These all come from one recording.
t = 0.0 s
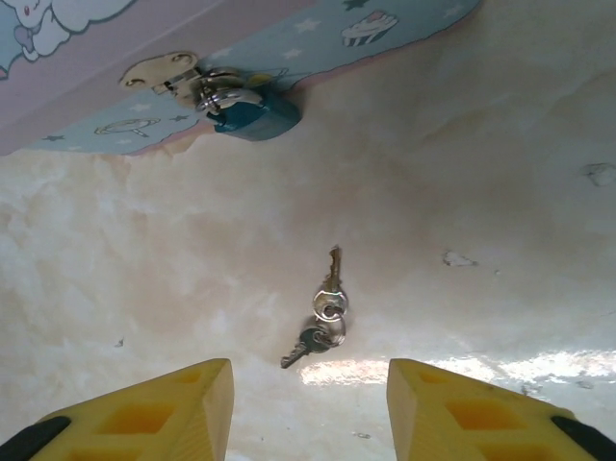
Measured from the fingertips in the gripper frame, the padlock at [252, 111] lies 1.9cm to the left, 5.4cm up and 6.6cm forward.
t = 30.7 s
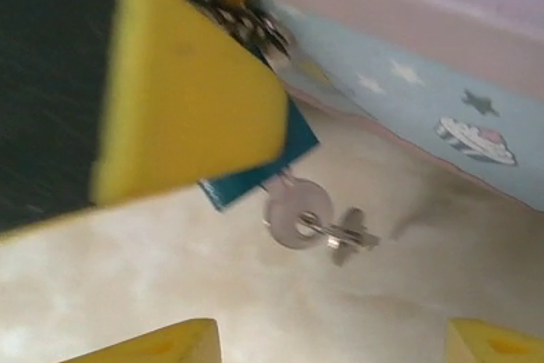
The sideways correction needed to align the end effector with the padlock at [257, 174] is 1.4cm to the left.
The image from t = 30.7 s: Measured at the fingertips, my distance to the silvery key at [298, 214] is 2.7cm.
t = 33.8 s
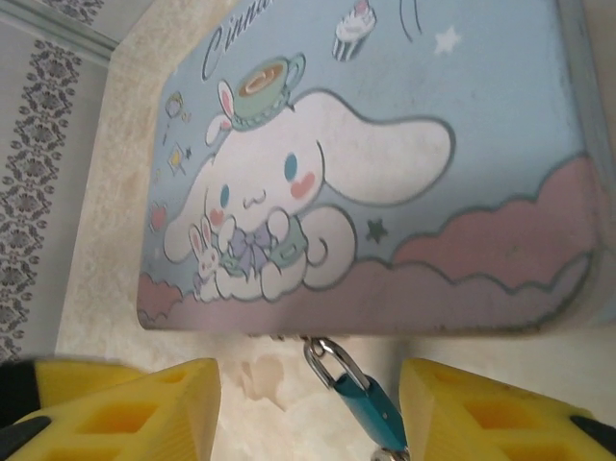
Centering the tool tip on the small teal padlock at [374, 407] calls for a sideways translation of 2.2cm to the right.
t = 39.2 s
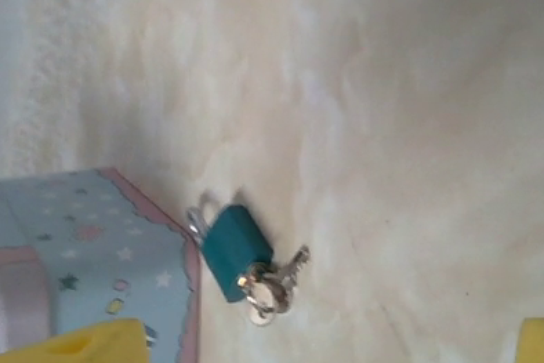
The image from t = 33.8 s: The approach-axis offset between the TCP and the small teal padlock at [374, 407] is 2.3cm.
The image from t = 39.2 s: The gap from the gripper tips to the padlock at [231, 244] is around 10.0cm.
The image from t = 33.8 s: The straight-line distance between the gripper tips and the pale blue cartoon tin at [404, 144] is 5.9cm.
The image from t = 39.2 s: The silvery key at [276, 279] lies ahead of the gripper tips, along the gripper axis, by 7.3cm.
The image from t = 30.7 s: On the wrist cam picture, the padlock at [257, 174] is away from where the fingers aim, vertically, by 2.2cm up.
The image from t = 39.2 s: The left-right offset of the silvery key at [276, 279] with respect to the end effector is 1.7cm to the left.
